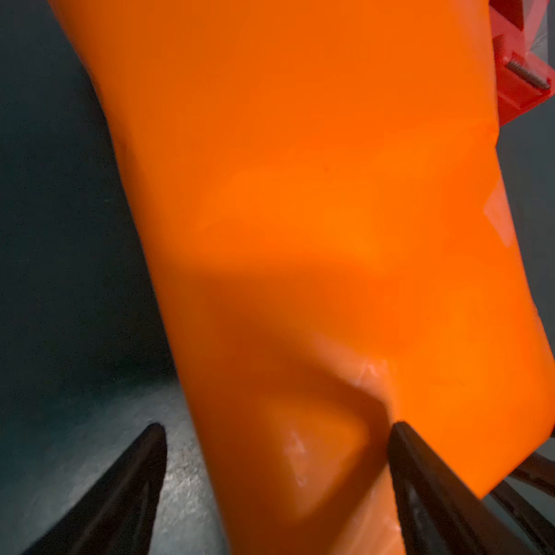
Operator: The paper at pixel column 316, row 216: left or right of the hand?
Robot: right
Operator: How far vertically does the paper sit from the gripper's forward line, in the gripper's own frame?
Robot: 64 mm up
Operator: What's the depth to the paper?
Robot: 79 mm
